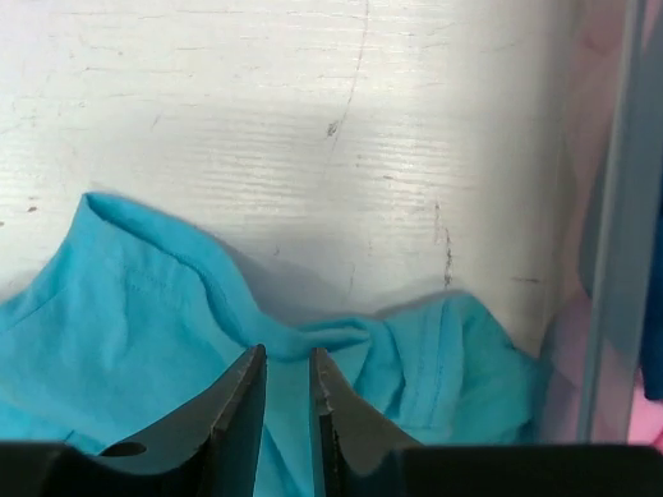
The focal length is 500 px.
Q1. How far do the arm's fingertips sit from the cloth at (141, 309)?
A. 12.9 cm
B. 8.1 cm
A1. B

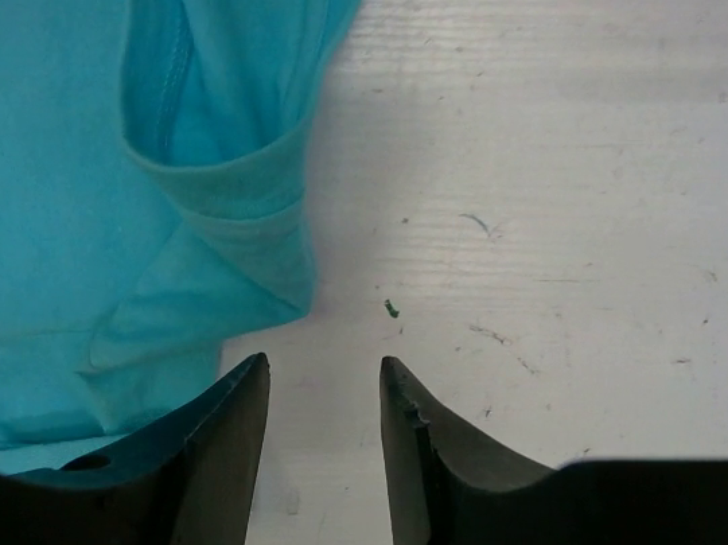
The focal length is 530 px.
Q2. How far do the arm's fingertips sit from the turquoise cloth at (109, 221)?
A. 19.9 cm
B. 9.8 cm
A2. B

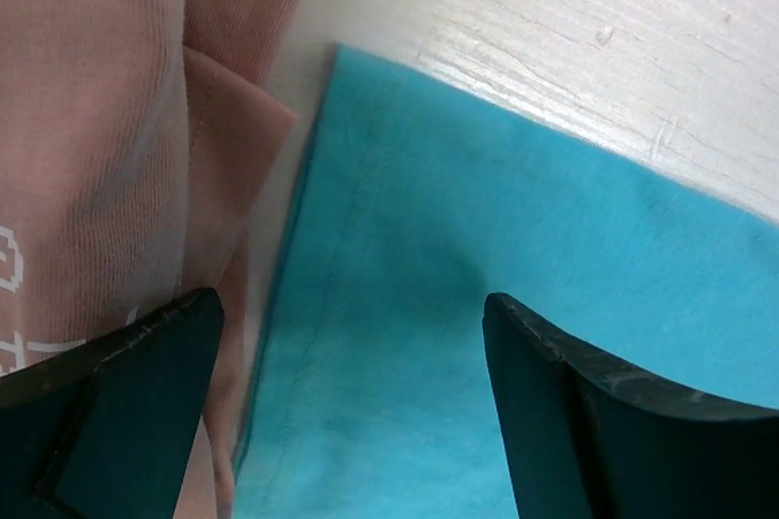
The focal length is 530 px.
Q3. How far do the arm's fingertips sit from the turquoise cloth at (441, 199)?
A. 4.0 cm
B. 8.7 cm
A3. A

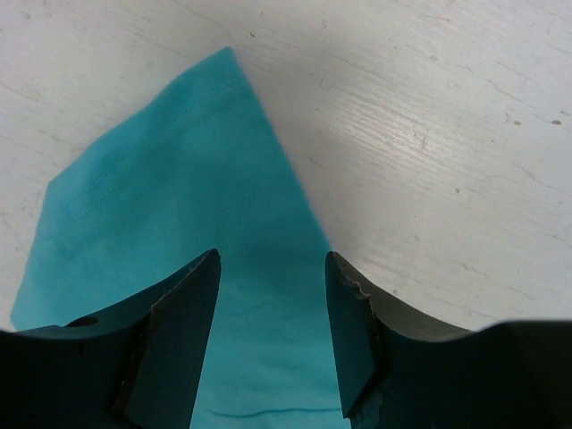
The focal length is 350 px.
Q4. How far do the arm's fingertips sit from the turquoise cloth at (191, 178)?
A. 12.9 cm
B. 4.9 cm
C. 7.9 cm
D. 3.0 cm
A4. B

